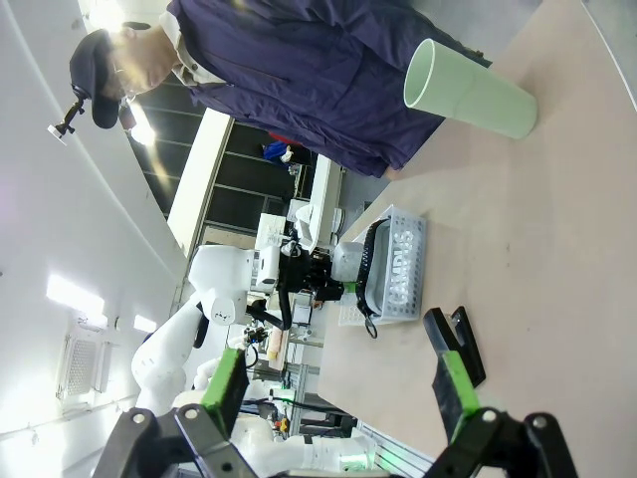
Q1. What is the distance between the camera and the grey pouch at (375, 271)? Reply in plain English.
A1. Relative to the camera, the grey pouch at (375, 271) sits at a depth of 652 mm.

Q2. Please give distance of the spot at pixel (416, 106) from the grey pouch at (375, 271). Reply in plain English.
A2. distance from the spot at pixel (416, 106) to the grey pouch at (375, 271) is roughly 343 mm

Q3. Estimate the real-world distance between the spot at pixel (235, 180) and the spot at pixel (432, 144). Reply in plain English.
A3. A straight line from the spot at pixel (235, 180) to the spot at pixel (432, 144) would be 6114 mm long.

Q4. Tell me the distance from the camera to the spot at pixel (235, 180). Reply in plain English.
A4. From the lens, the spot at pixel (235, 180) is about 6447 mm away.

